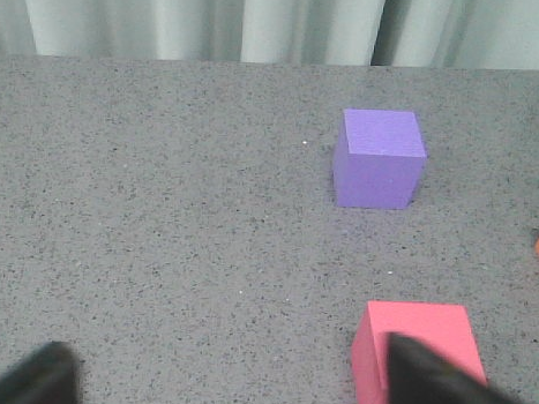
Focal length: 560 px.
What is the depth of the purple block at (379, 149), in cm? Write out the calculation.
Physical span ≈ 8.1 cm
Edges: (377, 206), (382, 111)
Span in the image = √((382 - 377)² + (206 - 111)²) = 95 px
Depth = focal length · physical span / span in the image = 560 · 8.1 / 95 = 47.7 cm
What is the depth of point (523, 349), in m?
0.404
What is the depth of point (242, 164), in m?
0.525
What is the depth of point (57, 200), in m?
0.488
